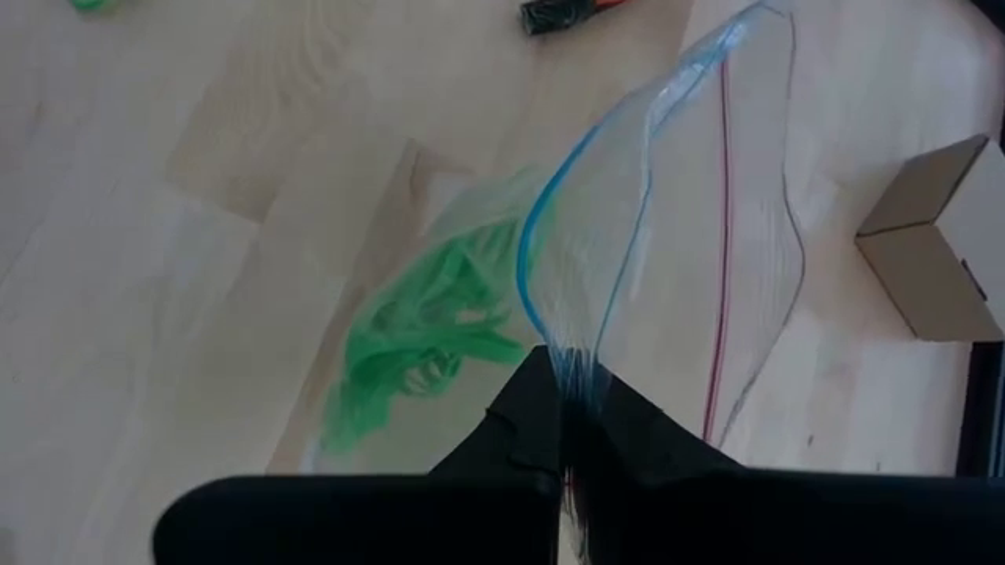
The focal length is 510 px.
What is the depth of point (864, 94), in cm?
39.0
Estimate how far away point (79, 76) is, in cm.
20.1
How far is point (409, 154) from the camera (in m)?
0.25
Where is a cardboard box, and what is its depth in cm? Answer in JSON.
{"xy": [930, 240], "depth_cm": 33.1}
